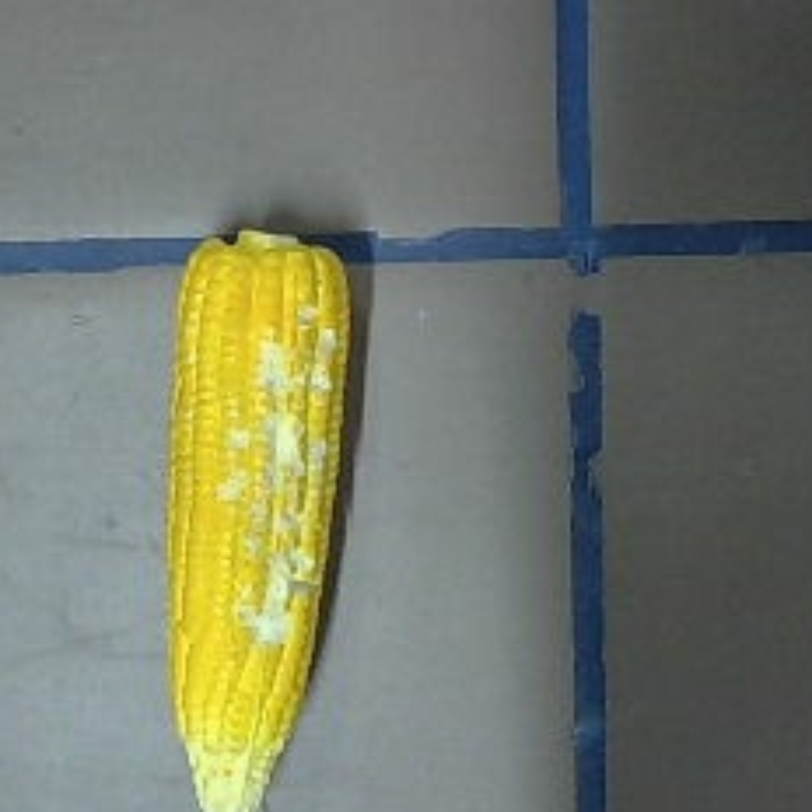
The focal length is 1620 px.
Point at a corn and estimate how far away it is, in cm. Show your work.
Position in the image: (264, 323)
Edge pixels: (168, 527), (328, 538)
Span in the image = √((328 - 168)² + (538 - 527)²) = 160 px
True span ≈ 4.7 cm
Depth = focal length · true span / span in the image = 1620 · 4.7 / 160 = 47.6 cm
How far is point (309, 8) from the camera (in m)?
0.496
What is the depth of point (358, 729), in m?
0.520
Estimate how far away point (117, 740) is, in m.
0.523
